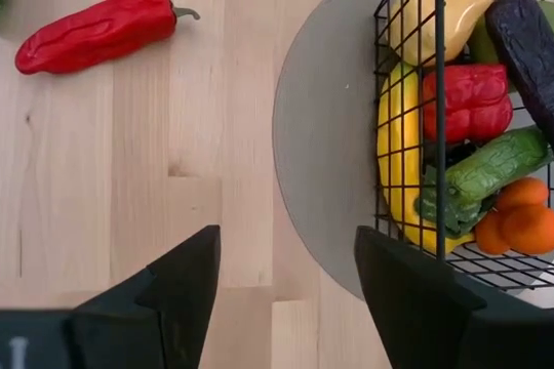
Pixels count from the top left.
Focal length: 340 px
1. how far do the fingers have to go forward to get to the banana at pixel (397, 134)
[a] 7.7 inches
[b] 2.2 inches
[c] 4.1 inches
[d] 1.1 inches
[a] 7.7 inches
2. In the wrist view, how should the gripper be shifted to sit in line with the dark eggplant at pixel (520, 32)?
[a] left: 7.7 inches, then up: 3.0 inches
[b] right: 7.7 inches, then down: 3.0 inches
[c] right: 7.7 inches, then up: 3.0 inches
[d] left: 7.7 inches, then down: 3.0 inches
[c] right: 7.7 inches, then up: 3.0 inches
3. sideways offset the banana at pixel (397, 134) vs gripper
[a] left: 4.5 inches
[b] right: 4.5 inches
[b] right: 4.5 inches
4. Where does the cucumber at pixel (516, 154) sit, left or right, with respect to the gripper?
[a] right
[b] left
[a] right
5. how much further does the gripper need to advance to be level with the red pepper at pixel (101, 34)
[a] 2.3 inches
[b] 1.3 inches
[c] 4.1 inches
[d] 7.2 inches
[d] 7.2 inches
